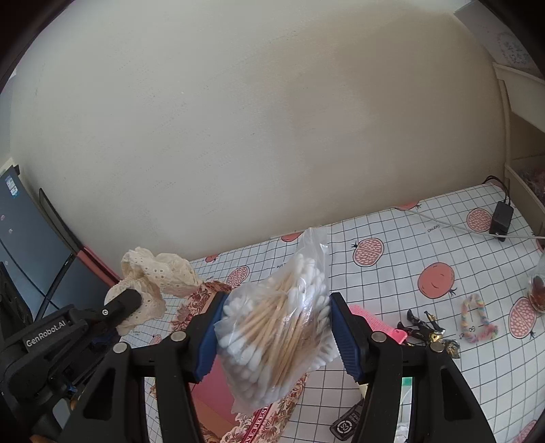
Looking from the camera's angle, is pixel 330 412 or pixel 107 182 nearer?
pixel 330 412

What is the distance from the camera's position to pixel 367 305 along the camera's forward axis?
0.31 meters

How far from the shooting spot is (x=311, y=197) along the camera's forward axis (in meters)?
0.52

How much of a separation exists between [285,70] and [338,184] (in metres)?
0.29

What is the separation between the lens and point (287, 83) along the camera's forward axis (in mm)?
334

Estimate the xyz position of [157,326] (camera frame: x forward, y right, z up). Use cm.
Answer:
(56.7, -38.6, -28.3)

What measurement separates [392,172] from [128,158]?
76.8 cm

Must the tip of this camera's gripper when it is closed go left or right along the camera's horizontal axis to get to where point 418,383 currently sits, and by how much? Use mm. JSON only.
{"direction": "right", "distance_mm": 54}

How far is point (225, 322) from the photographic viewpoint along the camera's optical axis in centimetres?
9.3

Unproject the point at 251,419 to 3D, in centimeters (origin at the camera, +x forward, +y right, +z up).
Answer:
(18.3, -2.9, -21.7)

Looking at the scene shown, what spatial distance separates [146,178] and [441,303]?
2.659ft

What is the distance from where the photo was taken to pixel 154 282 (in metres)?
0.16

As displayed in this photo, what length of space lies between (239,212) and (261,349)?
1.757 ft

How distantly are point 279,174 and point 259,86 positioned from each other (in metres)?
0.22

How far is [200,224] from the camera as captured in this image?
669mm

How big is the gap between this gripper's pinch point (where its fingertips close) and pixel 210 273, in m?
0.53

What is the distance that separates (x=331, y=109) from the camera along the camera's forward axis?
0.35 meters

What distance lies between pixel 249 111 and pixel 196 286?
1.262 feet

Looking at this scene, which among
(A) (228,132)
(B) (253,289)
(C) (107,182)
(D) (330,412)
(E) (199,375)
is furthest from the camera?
(C) (107,182)

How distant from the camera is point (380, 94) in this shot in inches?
11.88

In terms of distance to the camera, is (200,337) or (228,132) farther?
(228,132)

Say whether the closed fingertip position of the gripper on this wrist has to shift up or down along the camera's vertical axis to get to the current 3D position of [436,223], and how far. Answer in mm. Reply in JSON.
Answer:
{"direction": "up", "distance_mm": 69}

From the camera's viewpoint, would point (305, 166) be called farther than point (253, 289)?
Yes

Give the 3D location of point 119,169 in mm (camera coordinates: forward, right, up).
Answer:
(560, -551, 249)

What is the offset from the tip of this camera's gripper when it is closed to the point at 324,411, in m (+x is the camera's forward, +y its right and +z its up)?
(0.087, 0.068, -0.206)

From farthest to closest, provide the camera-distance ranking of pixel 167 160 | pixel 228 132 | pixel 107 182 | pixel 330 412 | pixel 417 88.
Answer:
1. pixel 107 182
2. pixel 167 160
3. pixel 228 132
4. pixel 417 88
5. pixel 330 412

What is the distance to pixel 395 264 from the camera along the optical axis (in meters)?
0.33
